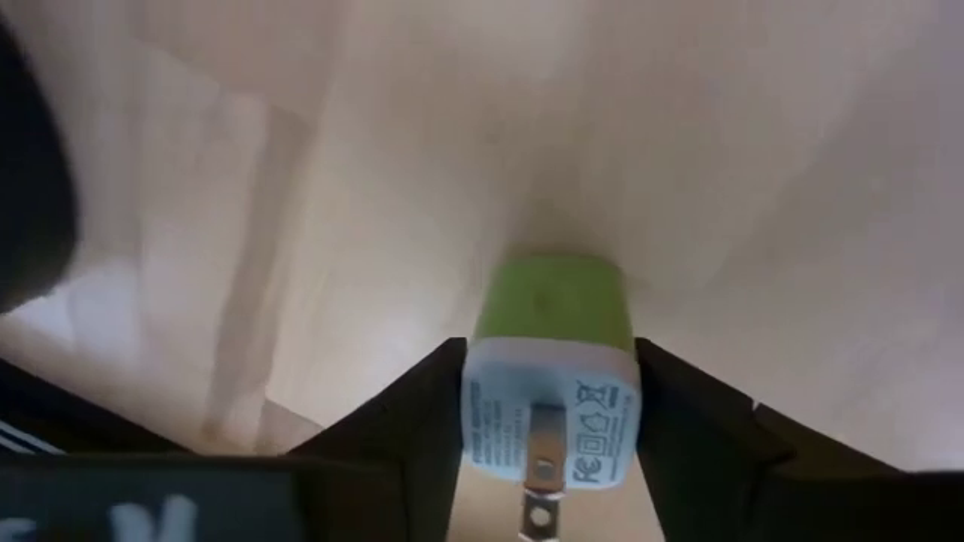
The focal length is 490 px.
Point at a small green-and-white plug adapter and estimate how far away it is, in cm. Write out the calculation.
Position in the image: (550, 377)
Opposite edges: (463, 398), (640, 398)
Span in pixels = 640 - 463 = 177 px
Actual span ≈ 3.0 cm
Distance from the camera = focal length * actual span / span in pixels = 490 * 3.0 / 177 = 8.3 cm
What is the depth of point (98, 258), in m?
0.138
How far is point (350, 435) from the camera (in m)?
0.063
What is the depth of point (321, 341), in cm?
13.6
